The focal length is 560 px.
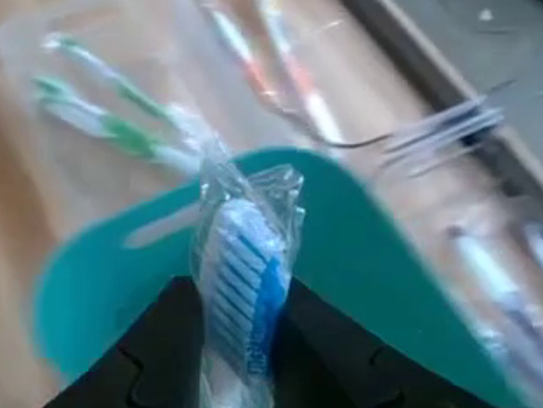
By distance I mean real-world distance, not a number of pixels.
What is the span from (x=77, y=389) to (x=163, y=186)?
0.359m

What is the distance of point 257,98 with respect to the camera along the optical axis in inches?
18.21

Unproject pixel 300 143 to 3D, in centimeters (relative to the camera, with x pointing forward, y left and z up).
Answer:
(44.4, -2.1, 4.7)

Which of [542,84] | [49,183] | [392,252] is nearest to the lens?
[392,252]

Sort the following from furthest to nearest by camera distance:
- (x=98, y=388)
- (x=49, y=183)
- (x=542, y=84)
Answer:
(x=542, y=84) > (x=49, y=183) > (x=98, y=388)

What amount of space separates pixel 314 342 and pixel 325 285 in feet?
0.986

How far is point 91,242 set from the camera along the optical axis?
0.903 ft

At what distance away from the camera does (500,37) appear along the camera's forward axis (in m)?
1.743

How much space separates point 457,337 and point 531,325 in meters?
0.141

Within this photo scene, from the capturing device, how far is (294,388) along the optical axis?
8.2 centimetres

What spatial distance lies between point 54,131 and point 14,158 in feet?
0.125

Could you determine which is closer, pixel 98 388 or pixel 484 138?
pixel 98 388

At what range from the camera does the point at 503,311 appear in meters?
0.407

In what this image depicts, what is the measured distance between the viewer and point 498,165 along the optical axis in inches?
18.06

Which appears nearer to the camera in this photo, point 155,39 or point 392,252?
point 392,252

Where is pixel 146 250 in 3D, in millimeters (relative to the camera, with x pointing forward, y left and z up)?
(316, 71, -27)

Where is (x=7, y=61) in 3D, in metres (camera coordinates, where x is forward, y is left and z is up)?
(0.451, 0.223, 0.121)

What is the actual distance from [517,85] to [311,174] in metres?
1.523

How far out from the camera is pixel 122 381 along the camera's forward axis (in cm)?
6.4

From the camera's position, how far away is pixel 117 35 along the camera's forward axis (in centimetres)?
47.7

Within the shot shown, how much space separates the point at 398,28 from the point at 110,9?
25.2cm

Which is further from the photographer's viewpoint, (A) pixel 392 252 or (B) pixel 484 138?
(B) pixel 484 138

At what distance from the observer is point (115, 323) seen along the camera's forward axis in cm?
35.0
